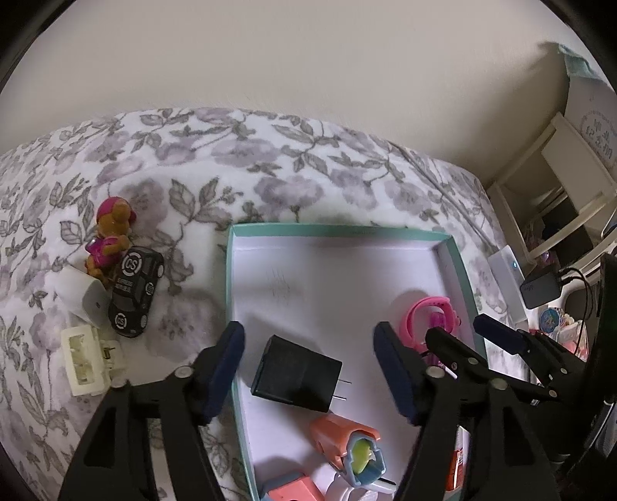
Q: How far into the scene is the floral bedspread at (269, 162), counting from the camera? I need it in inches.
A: approximately 9.7 inches
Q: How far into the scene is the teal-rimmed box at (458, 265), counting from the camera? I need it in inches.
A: approximately 8.7 inches
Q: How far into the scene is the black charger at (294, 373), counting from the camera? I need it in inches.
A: approximately 5.4 inches
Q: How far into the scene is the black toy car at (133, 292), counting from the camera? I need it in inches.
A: approximately 5.3 inches
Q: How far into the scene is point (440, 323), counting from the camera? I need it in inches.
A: approximately 7.8 inches
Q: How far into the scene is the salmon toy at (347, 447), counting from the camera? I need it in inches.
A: approximately 3.5 inches
